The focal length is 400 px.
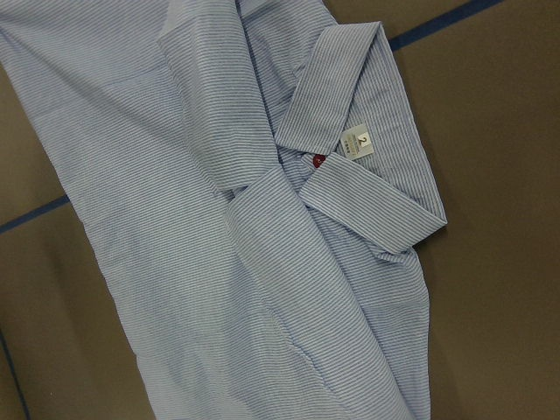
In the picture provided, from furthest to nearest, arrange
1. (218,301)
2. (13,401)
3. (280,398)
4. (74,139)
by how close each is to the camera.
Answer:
(13,401) > (74,139) > (218,301) > (280,398)

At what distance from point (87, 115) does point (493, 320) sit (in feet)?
1.39

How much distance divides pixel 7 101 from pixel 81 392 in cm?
37.7

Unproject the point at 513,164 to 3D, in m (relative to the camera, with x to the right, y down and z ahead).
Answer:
(0.170, -0.033, 0.296)

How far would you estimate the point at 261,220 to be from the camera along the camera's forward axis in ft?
1.06

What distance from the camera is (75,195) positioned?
440 millimetres

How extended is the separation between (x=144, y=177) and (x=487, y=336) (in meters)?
0.34

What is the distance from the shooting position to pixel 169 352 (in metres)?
0.41

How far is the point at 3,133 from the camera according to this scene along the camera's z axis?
0.51m

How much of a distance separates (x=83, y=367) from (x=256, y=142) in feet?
1.25

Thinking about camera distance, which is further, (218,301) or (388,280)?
(218,301)

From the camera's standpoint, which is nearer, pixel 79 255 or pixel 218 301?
pixel 218 301

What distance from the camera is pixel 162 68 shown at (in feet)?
1.25

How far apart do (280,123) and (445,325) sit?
0.698 feet

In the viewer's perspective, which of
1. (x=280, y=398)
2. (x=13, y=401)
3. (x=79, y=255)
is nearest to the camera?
(x=280, y=398)

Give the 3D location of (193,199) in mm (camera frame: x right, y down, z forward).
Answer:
(-84, -8, 387)

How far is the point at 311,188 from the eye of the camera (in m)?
0.34

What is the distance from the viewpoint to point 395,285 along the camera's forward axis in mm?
325

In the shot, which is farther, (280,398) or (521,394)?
(280,398)

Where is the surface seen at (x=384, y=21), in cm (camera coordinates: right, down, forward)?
(8.1, -14.7, 31.8)

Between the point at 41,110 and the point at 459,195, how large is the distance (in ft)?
1.41

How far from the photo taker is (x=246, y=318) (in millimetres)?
379

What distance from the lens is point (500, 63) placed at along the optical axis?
0.952 feet
